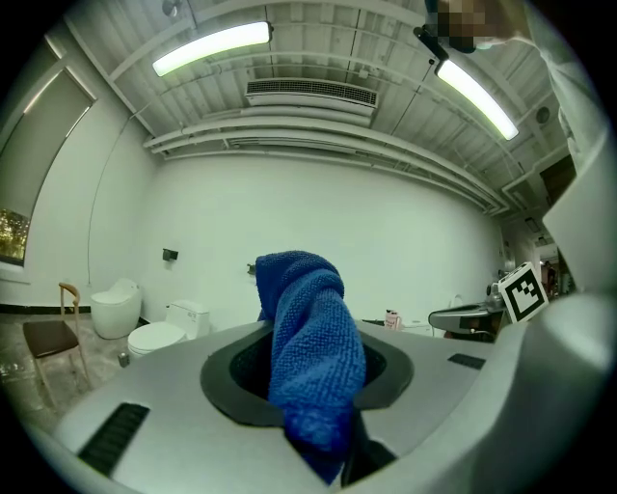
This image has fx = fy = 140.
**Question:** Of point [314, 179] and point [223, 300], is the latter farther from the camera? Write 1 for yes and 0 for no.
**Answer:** 0

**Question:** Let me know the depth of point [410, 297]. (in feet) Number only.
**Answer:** 4.2

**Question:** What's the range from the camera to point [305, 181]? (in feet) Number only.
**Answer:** 4.8

